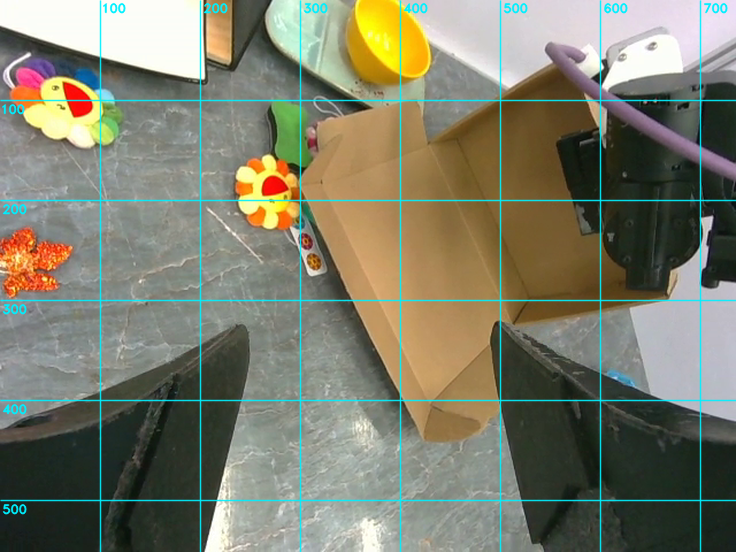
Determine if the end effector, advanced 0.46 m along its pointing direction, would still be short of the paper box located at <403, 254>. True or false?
False.
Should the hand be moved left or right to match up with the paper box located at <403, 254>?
Right.
